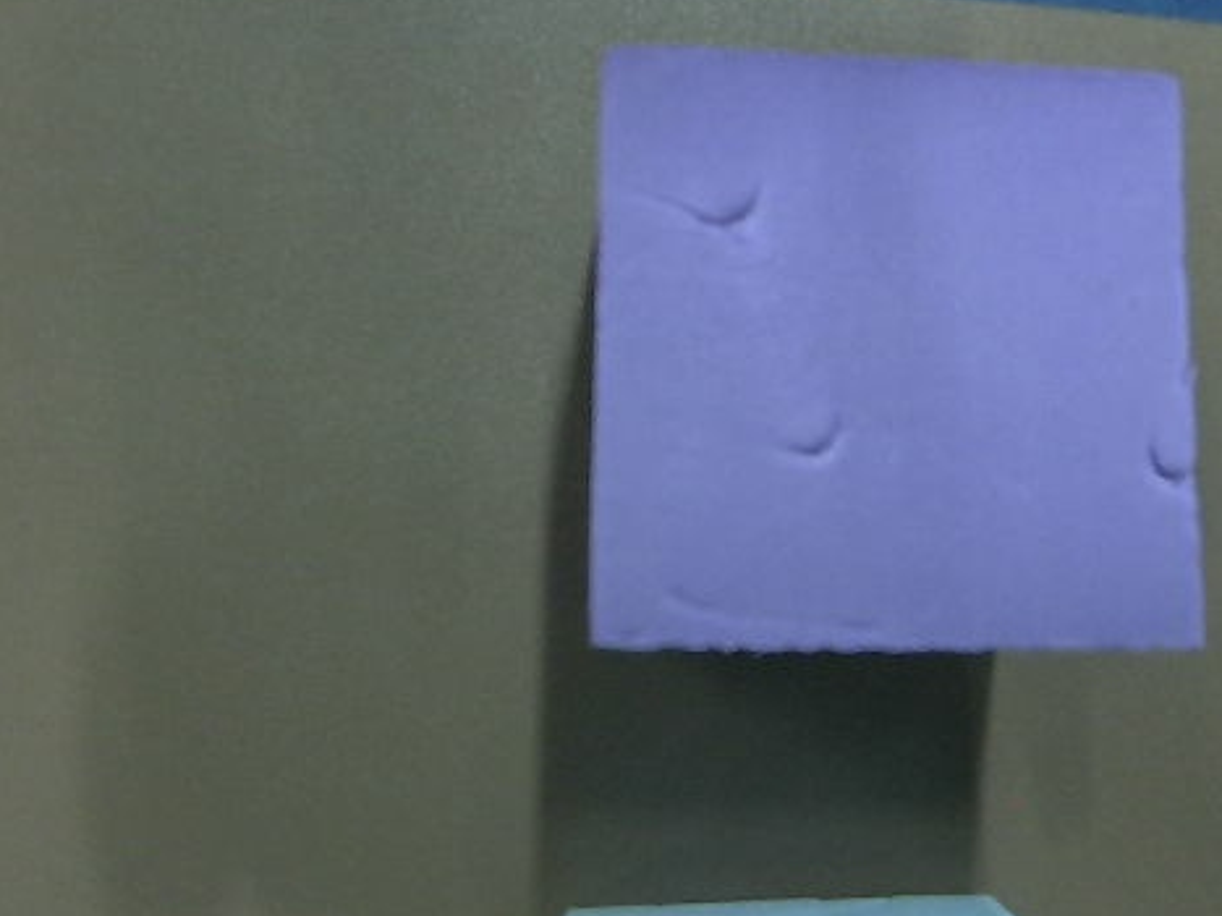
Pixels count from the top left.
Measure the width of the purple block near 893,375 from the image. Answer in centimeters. Around 6.1cm
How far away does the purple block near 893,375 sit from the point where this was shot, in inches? Around 4.8in
